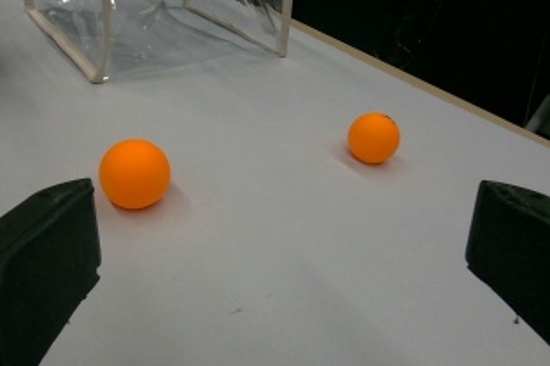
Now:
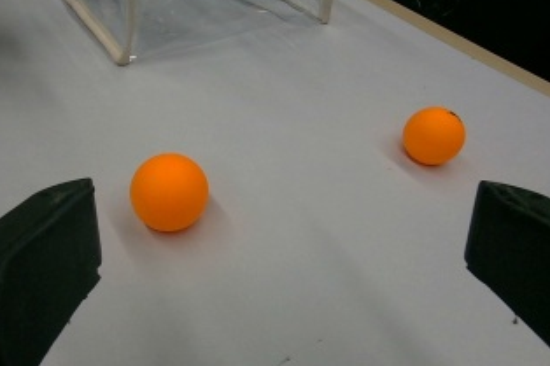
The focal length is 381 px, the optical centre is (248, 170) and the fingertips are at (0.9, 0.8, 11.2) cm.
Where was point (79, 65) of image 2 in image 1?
[57, 83]
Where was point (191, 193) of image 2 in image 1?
[155, 174]
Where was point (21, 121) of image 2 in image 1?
[3, 125]
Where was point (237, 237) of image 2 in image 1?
[196, 216]
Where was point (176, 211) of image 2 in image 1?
[140, 190]
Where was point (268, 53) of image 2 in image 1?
[230, 77]
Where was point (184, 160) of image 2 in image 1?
[149, 145]
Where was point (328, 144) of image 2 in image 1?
[281, 146]
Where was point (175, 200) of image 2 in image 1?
[139, 176]
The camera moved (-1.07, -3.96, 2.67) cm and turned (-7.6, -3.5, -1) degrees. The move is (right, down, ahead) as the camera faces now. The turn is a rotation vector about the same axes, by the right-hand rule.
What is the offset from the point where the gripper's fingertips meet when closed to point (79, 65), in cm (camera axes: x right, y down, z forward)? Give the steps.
Match in image 1: (57, 83)
Lens distortion: small
Corrected for the turn = (57, 83) rotated by (7.6, 3.5, 1) degrees = (80, 28)
Disparity in y = 28 − 65 = -37 px
Pixels from centre = 28 − 170 = -142 px
Depth = (focal length × move down − pixels from centre × move ahead) / disparity = (381 × (-3.96) − (-142) × 2.67) / (-37) = (-1508.76 − (-379.14)) / (-37) = -1129.62 / (-37) = 30.5 cm
Right of the camera = (x − centre x) × depth / focal length = (79 − 248) × 30.5 / 381 = -13.5 cm
Down from the camera = (y − centre y) × depth / focal length = (65 − 170) × 30.5 / 381 = -8.4 cm
Offset = (right, down, depth) − fingertips = (-13.5, -8.4, 30.5) − (0.9, 0.8, 11.2) = (-14.4, -9.2, 19.3) cm
Would the fingertips close on that exact spot? no
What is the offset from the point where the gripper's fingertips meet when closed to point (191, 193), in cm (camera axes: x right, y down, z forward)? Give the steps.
Match in image 1: (155, 174)
Lens distortion: small
Corrected for the turn = (155, 174) rotated by (7.6, 3.5, 1) degrees = (179, 122)
Disparity in y = 122 − 193 = -71 px
Pixels from centre = 122 − 170 = -48 px
Depth = (focal length × move down − pixels from centre × move ahead) / disparity = (381 × (-3.96) − (-48) × 2.67) / (-71) = (-1508.76 − (-128.16)) / (-71) = -1380.6 / (-71) = 19.4 cm
Right of the camera = (x − centre x) × depth / focal length = (191 − 248) × 19.4 / 381 = -2.9 cm
Down from the camera = (y − centre y) × depth / focal length = (193 − 170) × 19.4 / 381 = 1.2 cm
Offset = (right, down, depth) − fingertips = (-2.9, 1.2, 19.4) − (0.9, 0.8, 11.2) = (-3.8, 0.4, 8.2) cm
Would the fingertips close on that exact spot? no
